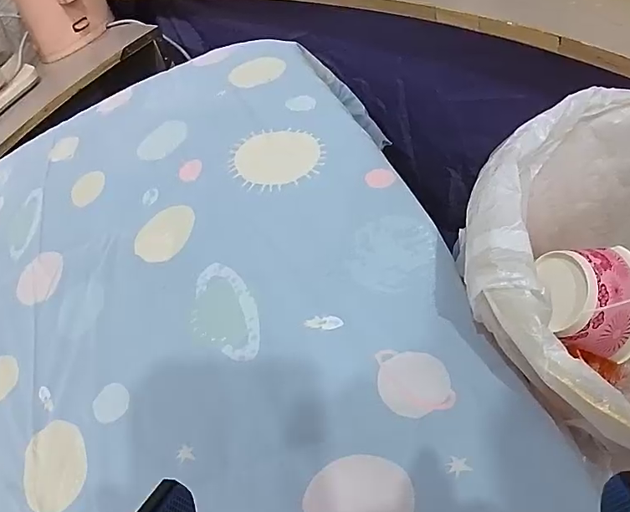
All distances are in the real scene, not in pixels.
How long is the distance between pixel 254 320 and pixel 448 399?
0.111m

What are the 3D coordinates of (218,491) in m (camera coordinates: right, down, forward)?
(-0.047, 0.106, 0.217)

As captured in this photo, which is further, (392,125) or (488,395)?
(392,125)

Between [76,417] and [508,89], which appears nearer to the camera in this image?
[76,417]

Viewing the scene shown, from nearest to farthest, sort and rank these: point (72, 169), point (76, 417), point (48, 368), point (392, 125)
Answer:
point (76, 417), point (48, 368), point (72, 169), point (392, 125)

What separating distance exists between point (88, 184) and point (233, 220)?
15.5 cm

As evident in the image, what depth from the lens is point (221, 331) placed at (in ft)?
0.898

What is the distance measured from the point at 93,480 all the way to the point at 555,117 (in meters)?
0.318

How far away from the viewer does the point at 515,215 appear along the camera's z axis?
21.5cm

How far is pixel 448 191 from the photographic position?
0.684 m

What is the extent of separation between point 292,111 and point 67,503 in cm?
31.3

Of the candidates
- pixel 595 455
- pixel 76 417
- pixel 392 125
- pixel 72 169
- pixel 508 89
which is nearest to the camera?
pixel 595 455

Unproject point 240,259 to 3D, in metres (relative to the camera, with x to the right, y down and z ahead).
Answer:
(-0.044, 0.002, 0.304)

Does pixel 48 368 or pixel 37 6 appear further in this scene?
pixel 37 6

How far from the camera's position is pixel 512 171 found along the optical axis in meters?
0.230

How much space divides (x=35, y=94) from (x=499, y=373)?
2.495 feet

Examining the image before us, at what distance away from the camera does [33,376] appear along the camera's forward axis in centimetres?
28.7

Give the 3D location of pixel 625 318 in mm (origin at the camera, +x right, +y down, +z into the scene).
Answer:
(194, 35, 281)

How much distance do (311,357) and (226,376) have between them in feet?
0.148

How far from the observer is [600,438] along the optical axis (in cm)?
18.0

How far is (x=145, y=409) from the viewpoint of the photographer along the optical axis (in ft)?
0.828

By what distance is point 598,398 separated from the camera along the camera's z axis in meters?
0.176

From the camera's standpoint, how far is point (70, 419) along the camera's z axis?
0.851ft
